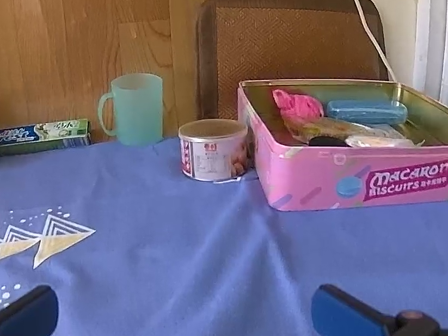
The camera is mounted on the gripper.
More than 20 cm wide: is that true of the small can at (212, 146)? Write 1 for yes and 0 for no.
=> 0
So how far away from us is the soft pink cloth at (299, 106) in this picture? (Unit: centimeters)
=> It's 58.3 cm away.
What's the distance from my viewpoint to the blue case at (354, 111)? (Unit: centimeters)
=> Roughly 60.0 cm from the viewpoint.
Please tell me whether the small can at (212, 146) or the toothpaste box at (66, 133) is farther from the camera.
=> It would be the toothpaste box.
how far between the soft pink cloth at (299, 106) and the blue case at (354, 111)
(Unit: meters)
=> Just about 0.098 m.
